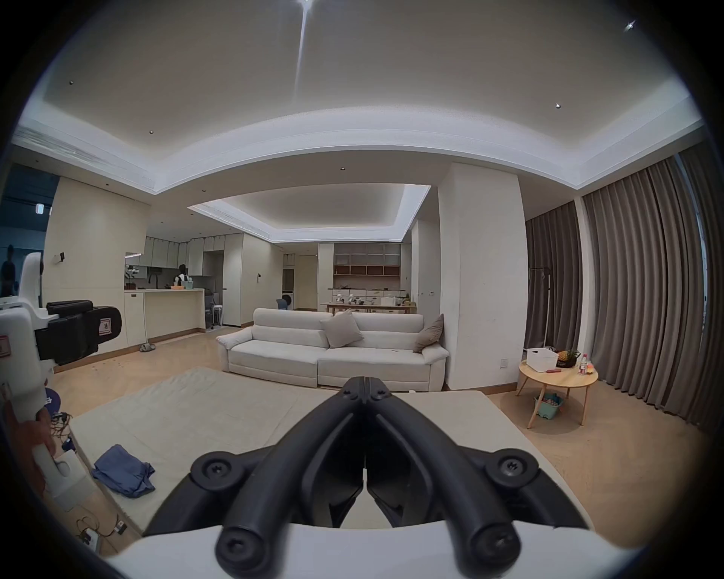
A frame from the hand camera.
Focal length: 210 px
Q1. Which one is more distant from the lens: point (239, 327) or point (204, 138)?
A1. point (239, 327)

Q2. Point (419, 308) farther than point (514, 214) by in centimeters? Number only.
A2. 213

Q3. Can you tell how far point (439, 164) is from the camera in centimeters? Number only.
A3. 188

Q4. Checking: how far is point (388, 257) from point (439, 164) in centimeters? Number only.
A4. 381

Q5. Which is farther from the spot the photo was taken from, point (203, 198) or point (388, 257)?
A5. point (388, 257)

Q6. how far apart point (204, 138) and point (419, 308)
Give it in centimeters. Number only.
A6. 421

